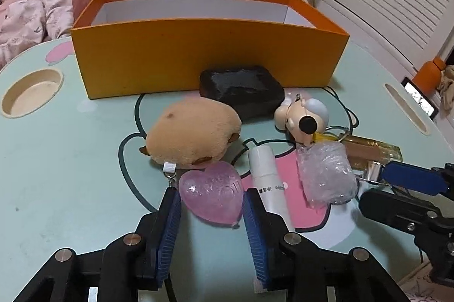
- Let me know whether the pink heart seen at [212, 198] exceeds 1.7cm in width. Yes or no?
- Yes.
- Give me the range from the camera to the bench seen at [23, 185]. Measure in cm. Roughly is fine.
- Approximately 12cm.
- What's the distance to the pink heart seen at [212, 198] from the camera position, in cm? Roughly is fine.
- Approximately 12cm.
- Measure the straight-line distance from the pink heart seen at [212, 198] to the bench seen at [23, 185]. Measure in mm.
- Approximately 130mm.
